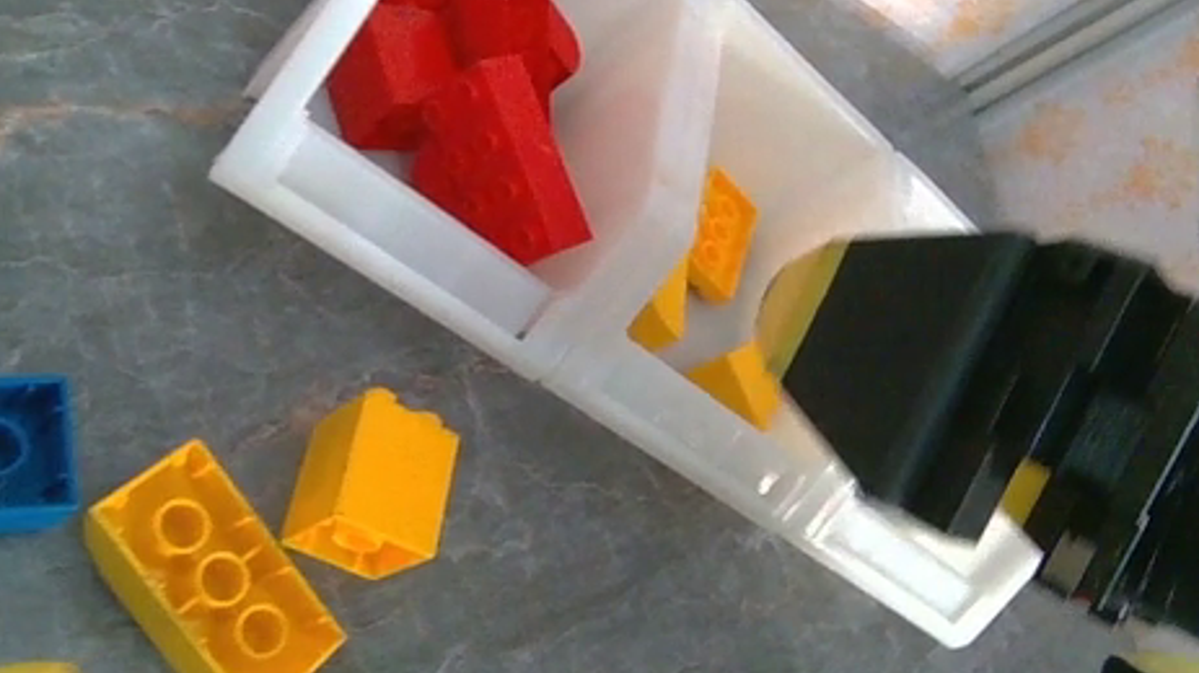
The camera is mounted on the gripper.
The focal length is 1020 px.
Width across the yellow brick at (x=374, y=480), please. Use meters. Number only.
0.042
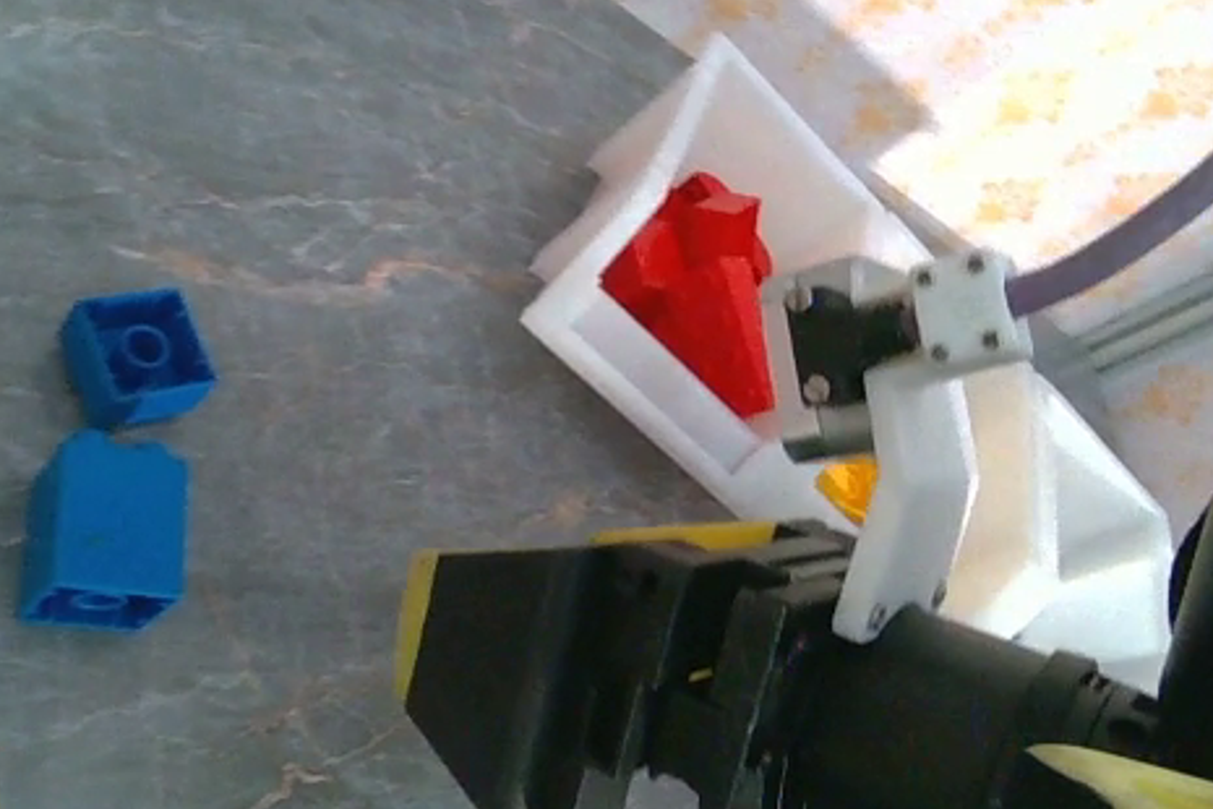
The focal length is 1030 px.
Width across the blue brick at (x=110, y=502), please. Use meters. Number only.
0.040
